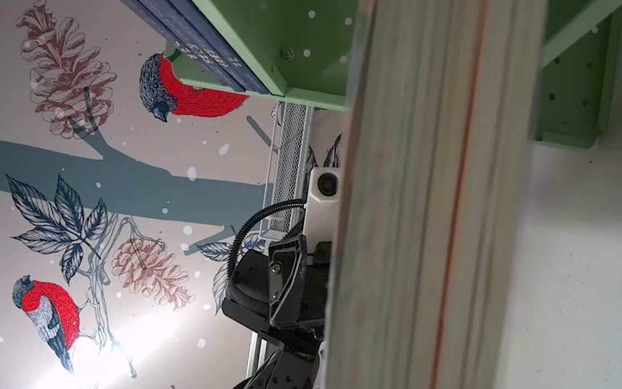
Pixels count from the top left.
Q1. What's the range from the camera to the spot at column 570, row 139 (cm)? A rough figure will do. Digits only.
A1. 28

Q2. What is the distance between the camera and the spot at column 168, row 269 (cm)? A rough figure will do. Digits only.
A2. 80

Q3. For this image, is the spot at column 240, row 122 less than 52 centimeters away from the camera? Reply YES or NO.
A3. NO

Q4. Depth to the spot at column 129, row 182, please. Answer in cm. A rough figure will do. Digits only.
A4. 81

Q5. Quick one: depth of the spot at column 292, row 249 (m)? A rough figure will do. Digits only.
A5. 0.32

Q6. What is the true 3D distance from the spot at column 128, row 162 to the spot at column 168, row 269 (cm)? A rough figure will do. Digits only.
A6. 21

